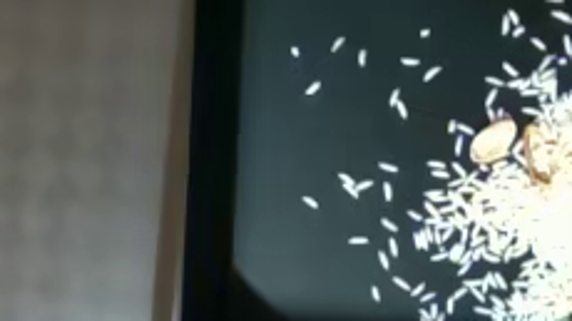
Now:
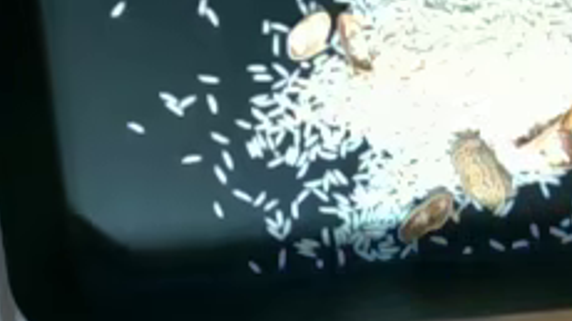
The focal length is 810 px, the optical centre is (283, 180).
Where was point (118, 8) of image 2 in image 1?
[312, 88]
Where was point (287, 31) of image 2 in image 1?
[472, 133]
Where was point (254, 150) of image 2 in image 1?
[421, 242]
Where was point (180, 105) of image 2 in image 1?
[356, 188]
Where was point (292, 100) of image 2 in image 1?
[465, 200]
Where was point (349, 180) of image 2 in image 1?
[508, 285]
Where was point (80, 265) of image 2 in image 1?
out of view
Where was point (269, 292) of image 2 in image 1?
out of view
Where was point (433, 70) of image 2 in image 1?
out of view
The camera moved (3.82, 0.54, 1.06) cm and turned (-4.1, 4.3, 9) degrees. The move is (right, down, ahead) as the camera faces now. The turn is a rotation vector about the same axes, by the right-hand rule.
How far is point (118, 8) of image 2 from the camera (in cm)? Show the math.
Match in image 1: (312, 88)
Lens distortion: small
Without the rotation = (312, 88) rotated by (4.1, -4.3, -9) degrees = (232, 30)
Parallax in x = 232 − 118 = 114 px
Pixels from centre = 232 − 283 = -51 px
Depth = (focal length × move right − pixels from centre × move ahead) / parallax = (810 × 3.82 − (-51) × 1.06) / 114 = (3094.2 − (-54.06)) / 114 = 3148.26 / 114 = 27.6 cm
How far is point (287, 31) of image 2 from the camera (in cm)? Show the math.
Match in image 1: (472, 133)
Lens distortion: small
Without the rotation = (472, 133) rotated by (4.1, -4.3, -9) degrees = (396, 52)
Parallax in x = 396 − 287 = 109 px
Pixels from centre = 396 − 283 = 113 px
Depth = (focal length × move right − pixels from centre × move ahead) / parallax = (810 × 3.82 − 113 × 1.06) / 109 = (3094.2 − 119.78) / 109 = 2974.42 / 109 = 27.3 cm
